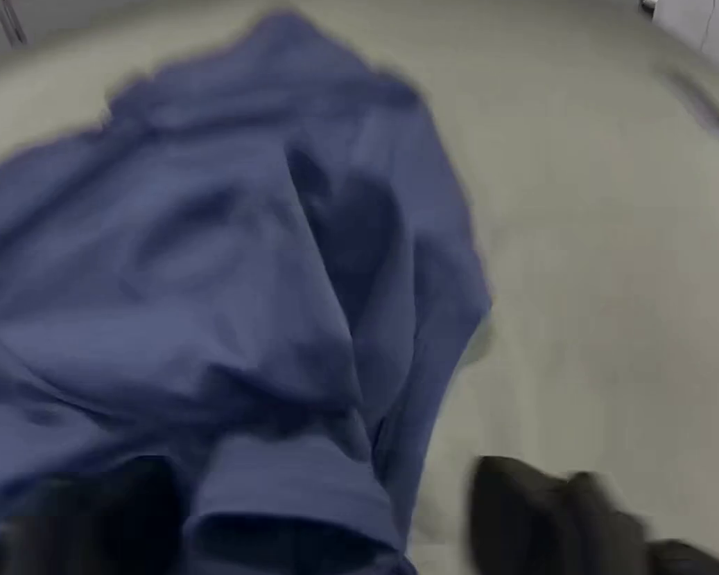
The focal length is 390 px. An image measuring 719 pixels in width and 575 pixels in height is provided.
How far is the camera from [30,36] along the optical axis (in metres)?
0.29

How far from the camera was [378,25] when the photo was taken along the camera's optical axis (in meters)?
0.22

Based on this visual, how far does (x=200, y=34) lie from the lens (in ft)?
0.74

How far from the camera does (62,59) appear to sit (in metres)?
0.23

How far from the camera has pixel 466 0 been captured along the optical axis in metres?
0.26

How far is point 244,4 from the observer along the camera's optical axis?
0.820 feet

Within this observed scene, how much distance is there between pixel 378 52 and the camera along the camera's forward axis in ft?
0.67

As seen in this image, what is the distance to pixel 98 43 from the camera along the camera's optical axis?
237 millimetres

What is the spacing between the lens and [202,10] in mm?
249

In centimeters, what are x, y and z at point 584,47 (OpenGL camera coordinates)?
(17.1, 17.8, -23.1)

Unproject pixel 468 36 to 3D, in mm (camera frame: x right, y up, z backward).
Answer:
(74, 164, -221)

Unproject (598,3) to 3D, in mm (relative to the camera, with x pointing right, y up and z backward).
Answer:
(256, 293, -294)
